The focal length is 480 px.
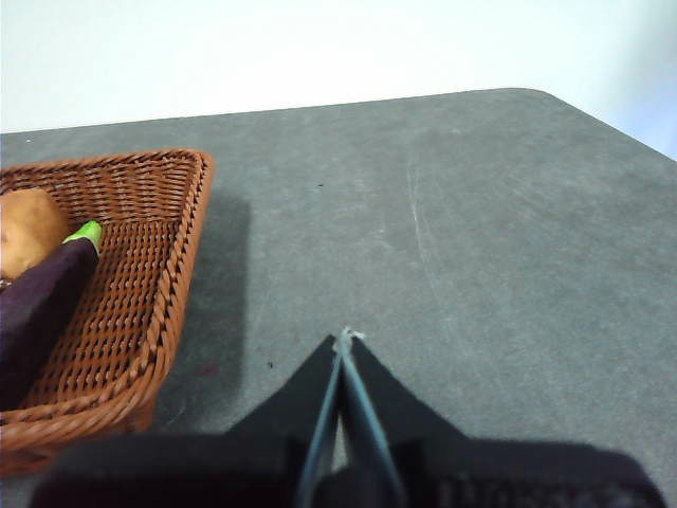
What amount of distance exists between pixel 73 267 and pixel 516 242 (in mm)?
325

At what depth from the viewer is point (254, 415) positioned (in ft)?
0.278

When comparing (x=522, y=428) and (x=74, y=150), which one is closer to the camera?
(x=522, y=428)

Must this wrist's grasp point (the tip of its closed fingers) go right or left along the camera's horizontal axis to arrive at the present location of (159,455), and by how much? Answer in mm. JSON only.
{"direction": "left", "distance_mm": 21}

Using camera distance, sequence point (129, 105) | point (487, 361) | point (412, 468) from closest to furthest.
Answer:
point (412, 468)
point (487, 361)
point (129, 105)

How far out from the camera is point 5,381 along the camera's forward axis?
231 mm

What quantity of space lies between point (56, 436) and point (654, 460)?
10.21 inches

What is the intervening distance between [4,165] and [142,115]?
0.626 ft

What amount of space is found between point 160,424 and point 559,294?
267mm

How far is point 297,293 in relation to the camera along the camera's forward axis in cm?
34.7

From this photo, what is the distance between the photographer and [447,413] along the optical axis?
0.840ft

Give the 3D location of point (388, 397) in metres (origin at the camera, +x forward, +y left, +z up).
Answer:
(0.092, -0.008, -0.028)

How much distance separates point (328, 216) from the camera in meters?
0.441

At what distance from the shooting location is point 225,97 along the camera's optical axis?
70.0cm

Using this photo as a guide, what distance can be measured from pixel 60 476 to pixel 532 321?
304 mm

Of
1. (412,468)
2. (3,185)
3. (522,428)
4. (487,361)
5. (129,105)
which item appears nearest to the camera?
(412,468)

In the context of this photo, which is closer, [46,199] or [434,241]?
[46,199]

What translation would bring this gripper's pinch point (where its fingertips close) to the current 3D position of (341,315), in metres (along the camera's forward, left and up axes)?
(0.191, 0.004, -0.017)

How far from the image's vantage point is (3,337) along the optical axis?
0.242 metres

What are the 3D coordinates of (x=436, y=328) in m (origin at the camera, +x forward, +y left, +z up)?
(0.311, -0.058, -0.050)

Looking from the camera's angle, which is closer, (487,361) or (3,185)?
(487,361)

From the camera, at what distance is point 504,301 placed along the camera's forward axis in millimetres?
331

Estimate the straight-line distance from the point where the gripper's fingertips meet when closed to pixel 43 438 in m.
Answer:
0.116

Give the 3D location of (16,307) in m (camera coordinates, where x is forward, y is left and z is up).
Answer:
(0.262, 0.181, -0.030)

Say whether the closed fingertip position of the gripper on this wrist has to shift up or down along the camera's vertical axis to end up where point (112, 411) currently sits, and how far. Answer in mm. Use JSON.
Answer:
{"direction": "down", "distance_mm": 31}

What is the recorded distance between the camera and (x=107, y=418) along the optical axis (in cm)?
17.1

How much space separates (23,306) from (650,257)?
423 mm
